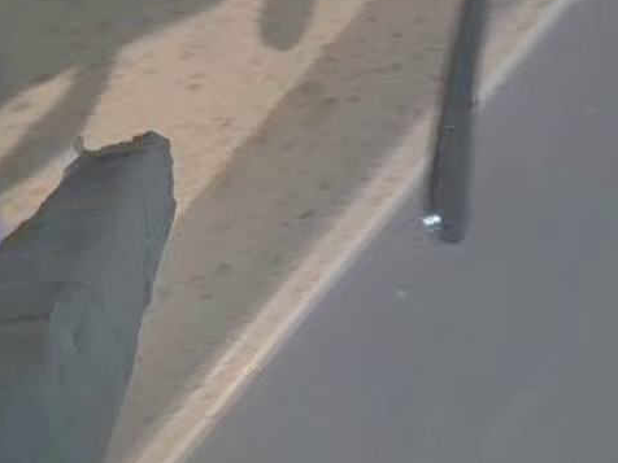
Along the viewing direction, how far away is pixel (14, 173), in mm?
~204 millimetres

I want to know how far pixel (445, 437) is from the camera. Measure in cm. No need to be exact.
~24 centimetres

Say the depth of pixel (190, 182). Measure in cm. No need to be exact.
~26 centimetres

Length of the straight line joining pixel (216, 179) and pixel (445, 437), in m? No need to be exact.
~0.10 metres

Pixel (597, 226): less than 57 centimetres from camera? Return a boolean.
True

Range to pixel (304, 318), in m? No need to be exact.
~0.26 metres

